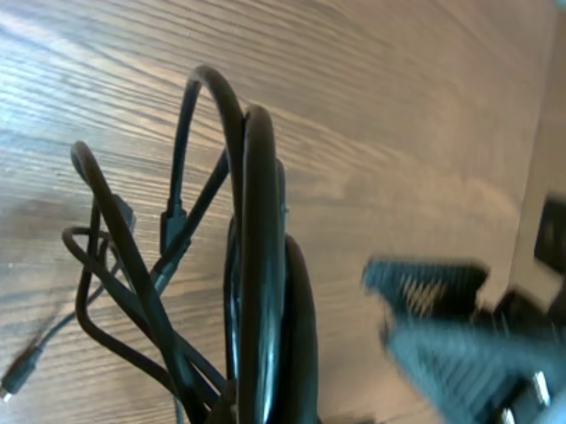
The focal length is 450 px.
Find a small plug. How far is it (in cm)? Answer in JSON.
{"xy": [20, 370], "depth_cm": 31.9}
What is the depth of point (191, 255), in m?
0.40
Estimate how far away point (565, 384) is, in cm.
18.1
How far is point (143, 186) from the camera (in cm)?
36.0
